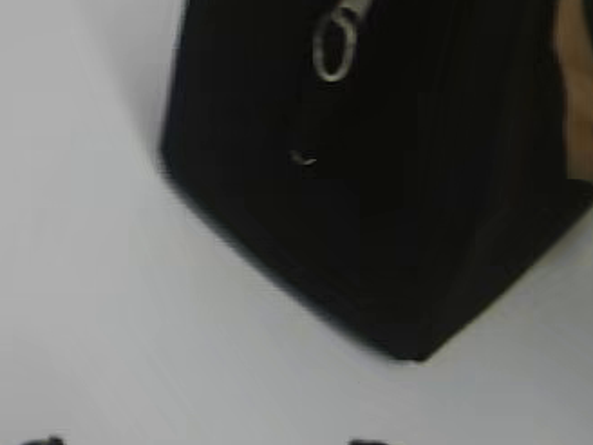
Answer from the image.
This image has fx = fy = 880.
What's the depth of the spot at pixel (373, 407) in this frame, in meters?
Around 0.301 m

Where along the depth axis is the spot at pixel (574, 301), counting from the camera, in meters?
Around 0.323 m

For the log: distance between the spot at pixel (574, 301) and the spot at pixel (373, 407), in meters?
Around 0.081 m

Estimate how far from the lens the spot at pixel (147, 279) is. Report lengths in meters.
Around 0.326 m

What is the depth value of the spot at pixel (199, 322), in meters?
Around 0.316 m

